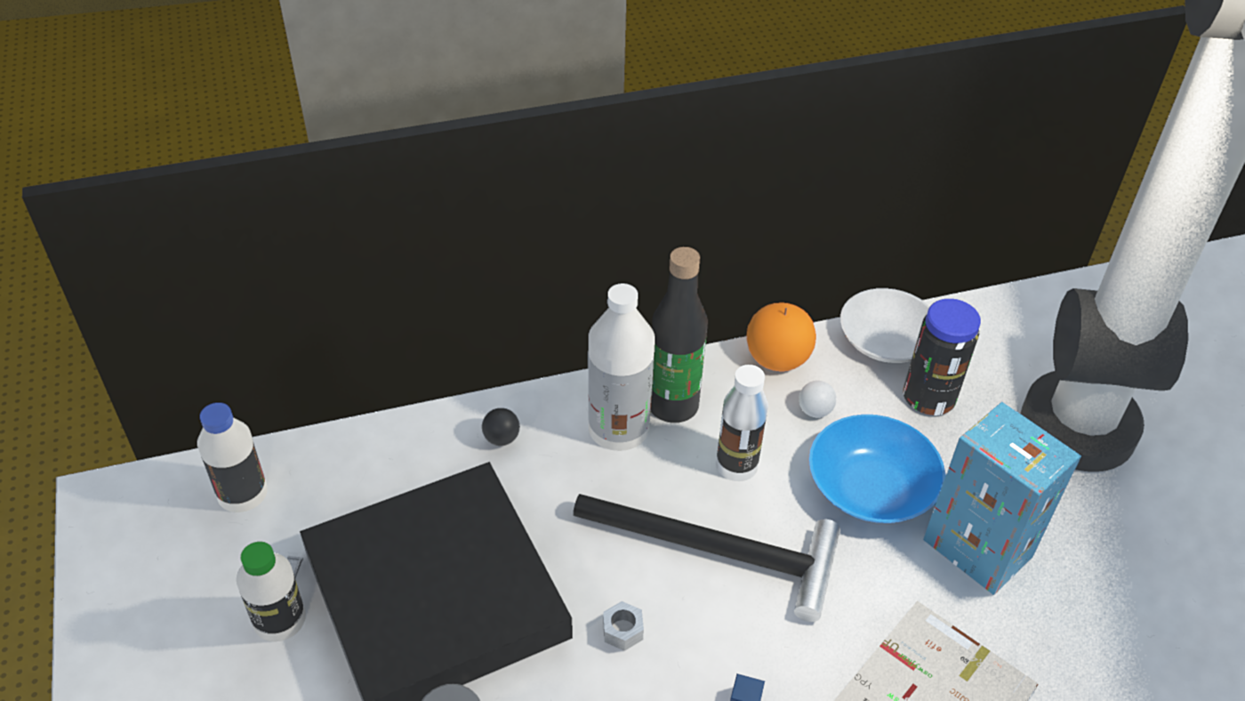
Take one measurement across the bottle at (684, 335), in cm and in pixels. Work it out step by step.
True size ≈ 5.4 cm
Edge pixels: (654, 335), (705, 335)
Size in pixels = 705 − 654 = 51 px
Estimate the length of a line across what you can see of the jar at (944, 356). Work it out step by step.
True size ≈ 6.1 cm
Edge pixels: (914, 348), (969, 364)
Size in pixels = √((969 − 914)² + (364 − 348)²) = 57 px
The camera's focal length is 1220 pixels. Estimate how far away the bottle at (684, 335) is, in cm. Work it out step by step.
Distance = focal length × true size / size in pixels = 1220 × 5.4 / 51 = 129.2 cm
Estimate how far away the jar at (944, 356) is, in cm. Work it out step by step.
Distance = focal length × true size / size in pixels = 1220 × 6.1 / 57 = 130.6 cm
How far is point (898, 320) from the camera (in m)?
1.518
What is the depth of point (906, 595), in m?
1.255
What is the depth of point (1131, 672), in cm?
120.1
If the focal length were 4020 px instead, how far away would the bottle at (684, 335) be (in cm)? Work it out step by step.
Distance = focal length × true size / size in pixels = 4020 × 5.4 / 51 = 425.6 cm
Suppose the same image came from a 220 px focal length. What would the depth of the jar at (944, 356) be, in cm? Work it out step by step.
Distance = focal length × true size / size in pixels = 220 × 6.1 / 57 = 23.5 cm
